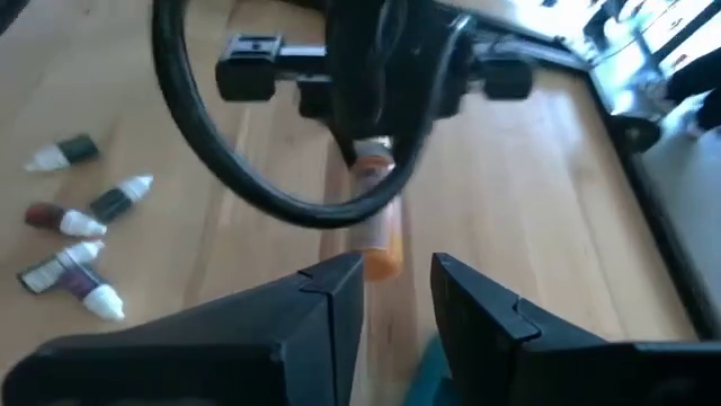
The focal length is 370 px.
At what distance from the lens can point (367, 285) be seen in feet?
1.03

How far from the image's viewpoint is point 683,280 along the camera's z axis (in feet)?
1.35

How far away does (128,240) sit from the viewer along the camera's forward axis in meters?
0.28

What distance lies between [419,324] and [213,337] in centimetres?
28.0

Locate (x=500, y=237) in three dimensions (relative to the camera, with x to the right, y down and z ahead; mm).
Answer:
(137, 36, 376)

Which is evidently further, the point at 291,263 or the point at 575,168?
the point at 575,168

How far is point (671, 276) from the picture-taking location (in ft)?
1.34

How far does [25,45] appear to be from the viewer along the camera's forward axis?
0.34 metres

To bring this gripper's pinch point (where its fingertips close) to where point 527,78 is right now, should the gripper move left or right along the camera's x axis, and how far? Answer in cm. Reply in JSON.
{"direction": "right", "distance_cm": 7.9}

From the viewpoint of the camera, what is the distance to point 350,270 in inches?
3.60

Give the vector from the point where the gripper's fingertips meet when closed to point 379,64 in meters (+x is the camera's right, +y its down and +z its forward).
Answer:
(-0.006, -0.071, 0.031)

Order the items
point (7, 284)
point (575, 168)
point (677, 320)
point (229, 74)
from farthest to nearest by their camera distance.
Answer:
point (575, 168)
point (677, 320)
point (7, 284)
point (229, 74)

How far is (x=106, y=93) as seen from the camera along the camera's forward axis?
33.8cm

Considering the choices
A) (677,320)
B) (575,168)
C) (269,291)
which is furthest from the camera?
(575,168)

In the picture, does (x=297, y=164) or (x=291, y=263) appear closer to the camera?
(x=291, y=263)

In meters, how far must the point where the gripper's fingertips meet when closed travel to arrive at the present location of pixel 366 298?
0.21

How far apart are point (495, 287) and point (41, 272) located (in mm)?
293

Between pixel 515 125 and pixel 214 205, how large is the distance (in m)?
0.37

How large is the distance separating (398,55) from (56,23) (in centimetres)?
40.5

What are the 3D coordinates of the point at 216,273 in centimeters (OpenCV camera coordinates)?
(-11.8, 5.6, 28.6)

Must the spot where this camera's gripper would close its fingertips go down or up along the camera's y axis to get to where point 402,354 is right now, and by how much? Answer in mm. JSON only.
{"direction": "down", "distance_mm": 104}

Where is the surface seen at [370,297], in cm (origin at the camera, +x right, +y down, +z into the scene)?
(0.2, 8.0, 30.9)

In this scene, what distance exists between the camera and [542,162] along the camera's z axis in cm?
44.8

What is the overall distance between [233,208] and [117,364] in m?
0.30

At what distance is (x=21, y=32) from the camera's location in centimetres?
34.6

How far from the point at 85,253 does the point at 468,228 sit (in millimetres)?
323

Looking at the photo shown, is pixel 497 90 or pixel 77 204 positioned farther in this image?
pixel 77 204
